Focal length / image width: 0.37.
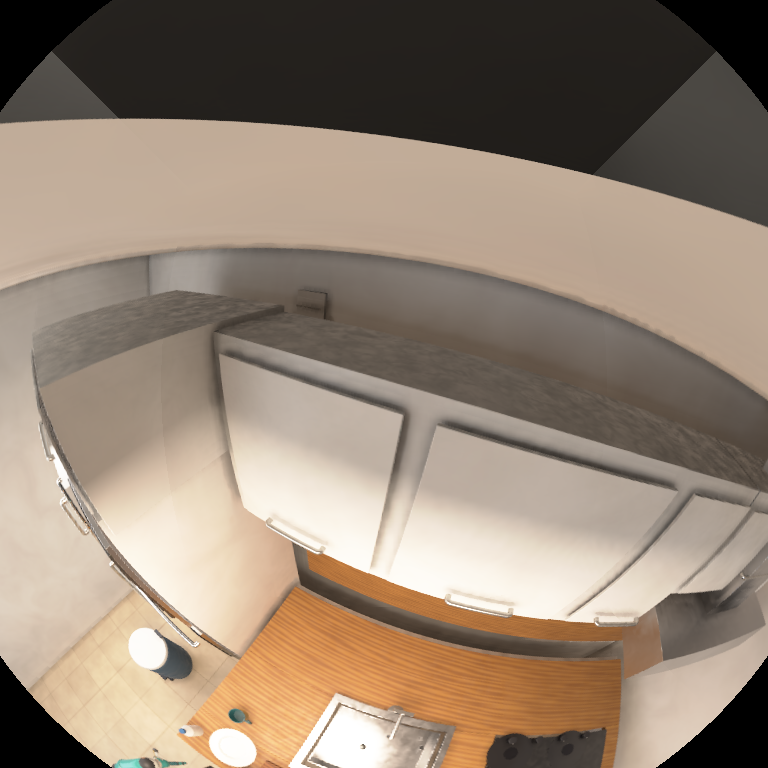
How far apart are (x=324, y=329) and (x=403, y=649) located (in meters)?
1.781

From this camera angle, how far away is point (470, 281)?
808 mm

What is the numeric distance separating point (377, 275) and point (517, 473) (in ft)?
2.463

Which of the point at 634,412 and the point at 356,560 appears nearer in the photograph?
the point at 634,412

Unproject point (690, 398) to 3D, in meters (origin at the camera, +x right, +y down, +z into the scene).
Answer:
(1.131, 0.054, 0.603)

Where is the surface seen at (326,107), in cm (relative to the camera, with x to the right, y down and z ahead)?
(-2.8, -13.4, 8.8)

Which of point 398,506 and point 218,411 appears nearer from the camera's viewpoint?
point 398,506

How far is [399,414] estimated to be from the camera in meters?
0.454

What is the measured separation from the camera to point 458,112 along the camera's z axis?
82mm

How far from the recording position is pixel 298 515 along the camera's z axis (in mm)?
685

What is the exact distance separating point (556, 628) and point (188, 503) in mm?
2011

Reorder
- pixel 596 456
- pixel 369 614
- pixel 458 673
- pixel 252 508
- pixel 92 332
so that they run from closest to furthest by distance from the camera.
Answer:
pixel 596 456 → pixel 92 332 → pixel 252 508 → pixel 458 673 → pixel 369 614

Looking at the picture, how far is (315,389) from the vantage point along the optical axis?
49.9 cm

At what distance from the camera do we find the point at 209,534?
0.744 meters

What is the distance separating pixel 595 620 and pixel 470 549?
0.523 meters

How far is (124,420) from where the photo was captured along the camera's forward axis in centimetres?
40.0

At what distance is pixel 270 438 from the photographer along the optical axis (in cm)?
60.2

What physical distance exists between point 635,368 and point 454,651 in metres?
1.778

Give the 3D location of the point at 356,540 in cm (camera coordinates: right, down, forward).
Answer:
(-6.9, 39.1, 63.3)

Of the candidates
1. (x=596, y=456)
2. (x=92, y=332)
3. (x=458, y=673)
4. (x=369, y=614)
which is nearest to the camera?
(x=596, y=456)

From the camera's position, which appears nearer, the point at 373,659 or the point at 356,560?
the point at 356,560

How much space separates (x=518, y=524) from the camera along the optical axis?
1.470 ft

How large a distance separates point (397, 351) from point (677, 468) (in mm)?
643
